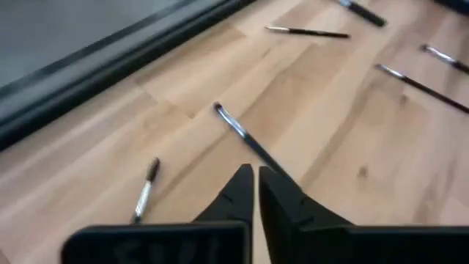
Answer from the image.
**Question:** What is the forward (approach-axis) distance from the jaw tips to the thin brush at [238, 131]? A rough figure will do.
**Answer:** 15 centimeters

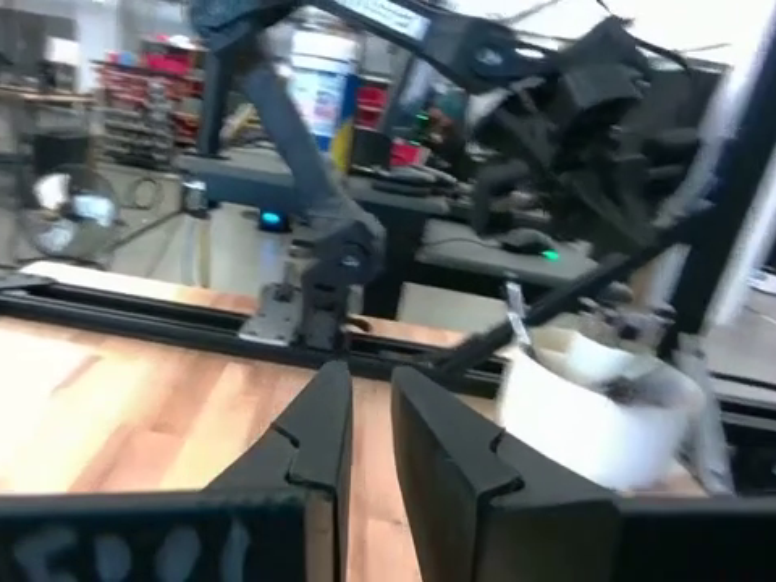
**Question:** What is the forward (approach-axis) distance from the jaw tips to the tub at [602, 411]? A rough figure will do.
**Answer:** 24 centimeters

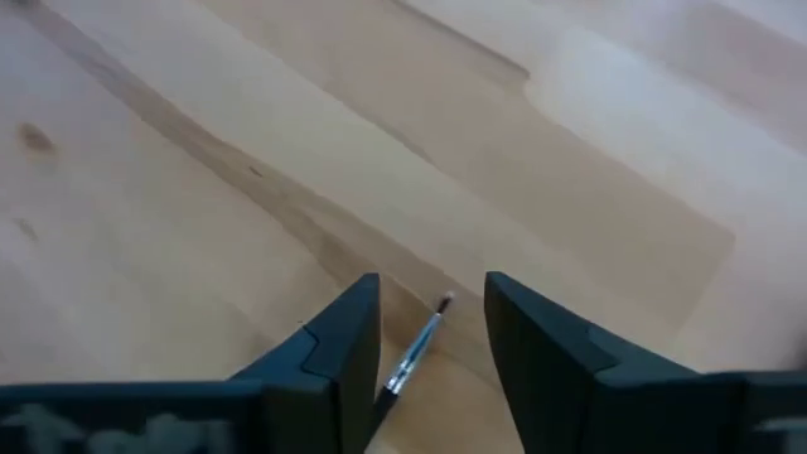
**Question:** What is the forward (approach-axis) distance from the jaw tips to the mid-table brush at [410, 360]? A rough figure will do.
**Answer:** 2 centimeters

